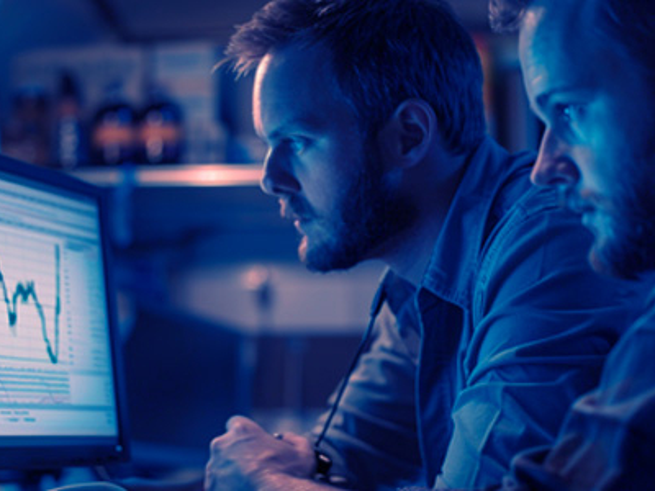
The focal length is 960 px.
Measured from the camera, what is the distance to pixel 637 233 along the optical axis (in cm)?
59

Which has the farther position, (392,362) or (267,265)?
(267,265)

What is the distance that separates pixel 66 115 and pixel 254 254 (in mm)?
642

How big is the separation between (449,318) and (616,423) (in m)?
0.57

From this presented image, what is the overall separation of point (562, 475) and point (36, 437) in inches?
22.0

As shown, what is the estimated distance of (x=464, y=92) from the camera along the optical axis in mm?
1130

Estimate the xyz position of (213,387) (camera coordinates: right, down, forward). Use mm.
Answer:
(-221, 275, 1865)

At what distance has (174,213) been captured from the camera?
2471 millimetres

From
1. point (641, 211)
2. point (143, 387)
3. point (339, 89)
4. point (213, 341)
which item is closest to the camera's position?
point (641, 211)

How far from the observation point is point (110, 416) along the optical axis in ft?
3.25

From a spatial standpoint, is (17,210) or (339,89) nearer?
(17,210)

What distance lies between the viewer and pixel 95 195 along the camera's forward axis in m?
1.03

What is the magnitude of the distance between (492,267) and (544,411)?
19 centimetres

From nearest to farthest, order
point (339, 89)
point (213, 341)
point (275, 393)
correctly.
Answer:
point (339, 89) → point (213, 341) → point (275, 393)

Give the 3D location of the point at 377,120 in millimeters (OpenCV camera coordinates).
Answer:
(56, -142, 1091)

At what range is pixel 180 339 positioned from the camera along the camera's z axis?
174cm

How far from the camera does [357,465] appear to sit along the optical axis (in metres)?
1.16

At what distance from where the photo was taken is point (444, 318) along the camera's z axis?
3.36 ft

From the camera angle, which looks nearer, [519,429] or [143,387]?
[519,429]

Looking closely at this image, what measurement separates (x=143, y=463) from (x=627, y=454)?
1.28 meters

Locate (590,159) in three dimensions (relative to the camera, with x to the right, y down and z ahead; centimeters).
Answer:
(16, -5, 59)

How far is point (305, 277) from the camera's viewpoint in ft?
8.57

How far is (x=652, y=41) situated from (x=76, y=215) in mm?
630
